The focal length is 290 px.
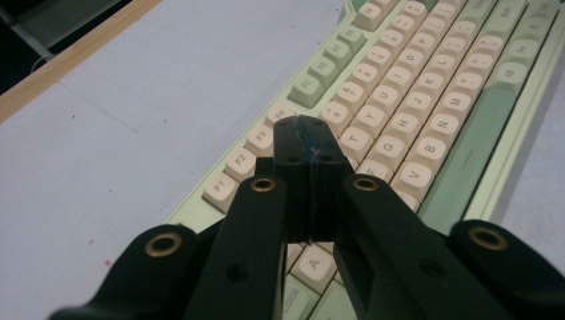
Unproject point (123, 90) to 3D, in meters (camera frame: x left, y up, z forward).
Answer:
(0.159, 0.070, 0.288)

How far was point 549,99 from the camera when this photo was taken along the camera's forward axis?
19.0 cm

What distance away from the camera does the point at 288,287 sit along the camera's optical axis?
0.131 m

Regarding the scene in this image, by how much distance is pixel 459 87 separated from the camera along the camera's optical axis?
6.84 inches

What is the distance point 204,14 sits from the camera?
1.101ft

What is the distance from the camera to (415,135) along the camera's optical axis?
16.6cm

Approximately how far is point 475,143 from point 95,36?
18.15 inches

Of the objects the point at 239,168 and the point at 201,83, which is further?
the point at 201,83

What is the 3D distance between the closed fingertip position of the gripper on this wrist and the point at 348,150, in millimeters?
64

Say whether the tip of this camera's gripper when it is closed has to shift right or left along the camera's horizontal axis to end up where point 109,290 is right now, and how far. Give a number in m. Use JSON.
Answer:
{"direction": "left", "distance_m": 0.035}

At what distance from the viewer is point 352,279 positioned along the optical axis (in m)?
0.072

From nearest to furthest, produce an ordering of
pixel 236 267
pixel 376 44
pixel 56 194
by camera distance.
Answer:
1. pixel 236 267
2. pixel 376 44
3. pixel 56 194

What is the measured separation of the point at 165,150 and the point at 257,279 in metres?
0.207

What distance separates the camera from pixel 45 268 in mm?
195

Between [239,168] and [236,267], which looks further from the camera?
[239,168]

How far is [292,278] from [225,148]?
0.390ft

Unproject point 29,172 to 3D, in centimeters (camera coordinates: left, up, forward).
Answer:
(21.9, -1.1, 24.9)

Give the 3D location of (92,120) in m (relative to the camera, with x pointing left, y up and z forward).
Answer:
(0.179, 0.037, 0.271)

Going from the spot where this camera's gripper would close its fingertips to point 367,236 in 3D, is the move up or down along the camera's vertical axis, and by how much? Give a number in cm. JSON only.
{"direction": "down", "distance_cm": 2.1}

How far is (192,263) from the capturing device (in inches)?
2.33

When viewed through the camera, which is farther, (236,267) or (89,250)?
(89,250)

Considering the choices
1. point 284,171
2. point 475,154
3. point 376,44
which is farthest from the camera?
point 376,44

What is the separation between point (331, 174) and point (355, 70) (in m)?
0.129

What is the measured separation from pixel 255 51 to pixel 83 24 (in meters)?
1.553

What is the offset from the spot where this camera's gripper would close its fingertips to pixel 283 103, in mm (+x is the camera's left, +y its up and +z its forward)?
(4, 33, 84)

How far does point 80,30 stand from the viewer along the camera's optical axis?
4.552 ft

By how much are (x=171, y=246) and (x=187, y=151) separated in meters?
0.174
